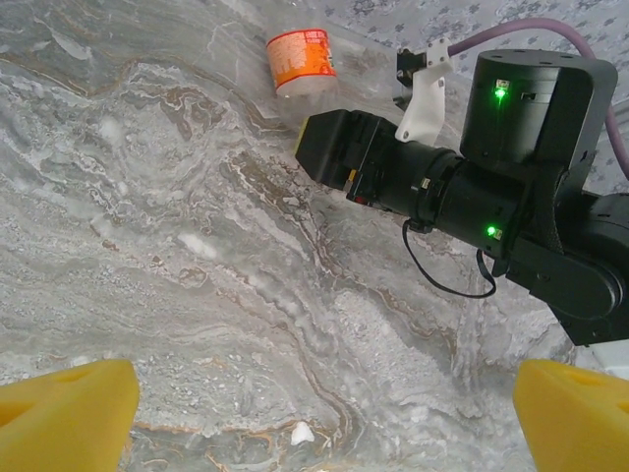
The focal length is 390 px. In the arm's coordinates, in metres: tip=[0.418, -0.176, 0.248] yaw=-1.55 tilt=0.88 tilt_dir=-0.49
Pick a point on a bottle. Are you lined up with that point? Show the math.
Bottle: at (303, 61)
Going straight down, the gripper lands at: (166, 361)
Offset right in the picture ~ 0.077 m
Offset up in the picture ~ 0.252 m
Picture right, in the arm's axes = (cos(yaw), sin(yaw)) = (cos(-1.55), sin(-1.55)) = (0.021, -1.000)
Picture up, in the arm's axes = (-sin(yaw), cos(yaw)) = (1.000, 0.021)
Move = offset right * picture right + offset up * picture up = 0.077 * (0.021, -1.000) + 0.252 * (1.000, 0.021) = (0.254, -0.072) m
Goal = tip + move = (0.418, -0.176) + (0.254, -0.072) = (0.672, -0.248) m
Length of the move = sqrt(0.254**2 + (-0.072)**2) = 0.264 m
Lined up (within 0.02 m)? 0.264 >= 0.02, so no
